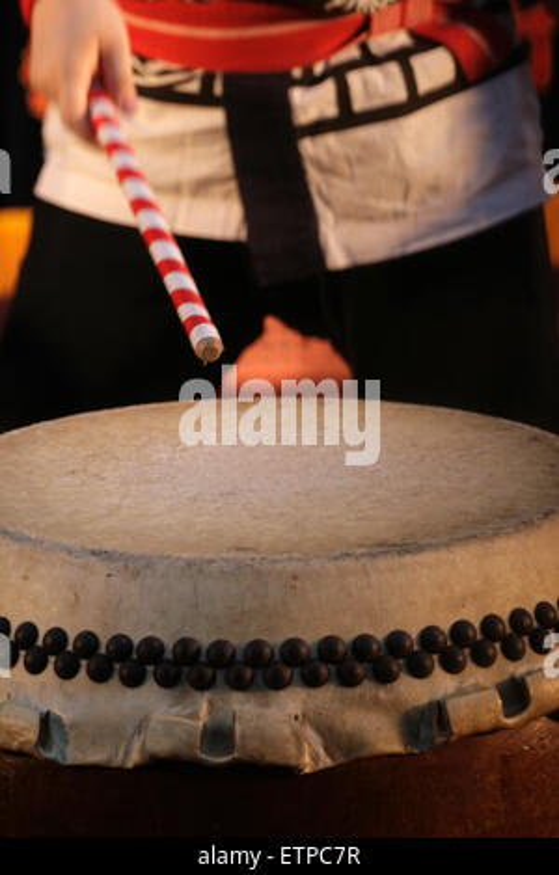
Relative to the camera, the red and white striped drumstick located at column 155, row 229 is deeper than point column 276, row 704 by 0.3 m.
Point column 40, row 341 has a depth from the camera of 2.1 m.
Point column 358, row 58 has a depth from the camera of 1.9 m.
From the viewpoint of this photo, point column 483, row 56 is 1.9 m away.
